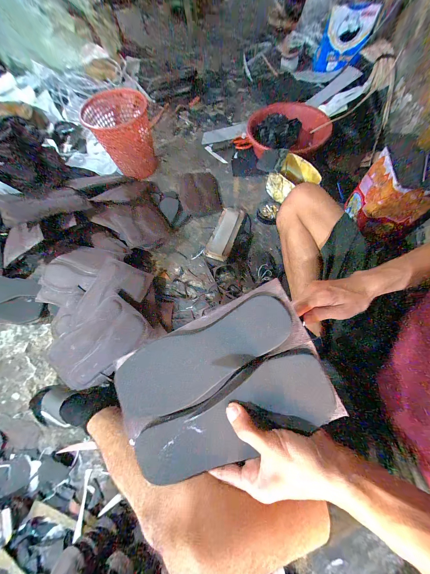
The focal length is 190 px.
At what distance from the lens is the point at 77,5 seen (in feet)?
3.90

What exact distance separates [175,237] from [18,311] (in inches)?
23.52

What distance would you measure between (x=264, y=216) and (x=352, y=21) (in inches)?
38.83

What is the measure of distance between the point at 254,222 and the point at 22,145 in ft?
3.04

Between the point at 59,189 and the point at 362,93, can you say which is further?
the point at 362,93

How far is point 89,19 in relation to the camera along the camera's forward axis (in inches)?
49.47

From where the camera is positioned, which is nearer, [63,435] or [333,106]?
[63,435]

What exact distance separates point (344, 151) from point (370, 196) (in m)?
0.38

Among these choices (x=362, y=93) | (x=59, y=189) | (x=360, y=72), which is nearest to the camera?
(x=59, y=189)

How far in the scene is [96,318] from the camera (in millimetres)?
532

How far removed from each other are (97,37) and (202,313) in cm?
202.7

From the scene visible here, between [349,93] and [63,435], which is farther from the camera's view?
[349,93]

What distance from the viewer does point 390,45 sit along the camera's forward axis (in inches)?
28.37

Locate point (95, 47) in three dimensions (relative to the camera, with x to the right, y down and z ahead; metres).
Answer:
(-0.833, -1.669, 1.310)

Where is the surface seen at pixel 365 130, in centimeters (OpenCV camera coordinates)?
(61.3, -63.5, 76.4)

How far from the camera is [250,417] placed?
208 mm

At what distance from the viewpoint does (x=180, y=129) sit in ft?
3.33

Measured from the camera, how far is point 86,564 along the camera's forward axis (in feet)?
1.19

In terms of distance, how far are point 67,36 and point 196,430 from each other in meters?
2.34

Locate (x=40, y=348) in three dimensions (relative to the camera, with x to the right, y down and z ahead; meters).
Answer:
(-0.572, 0.200, 0.614)

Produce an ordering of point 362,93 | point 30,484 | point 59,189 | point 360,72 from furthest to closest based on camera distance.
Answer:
point 360,72, point 362,93, point 59,189, point 30,484

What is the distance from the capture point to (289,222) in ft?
1.48

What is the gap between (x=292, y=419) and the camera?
0.687 feet
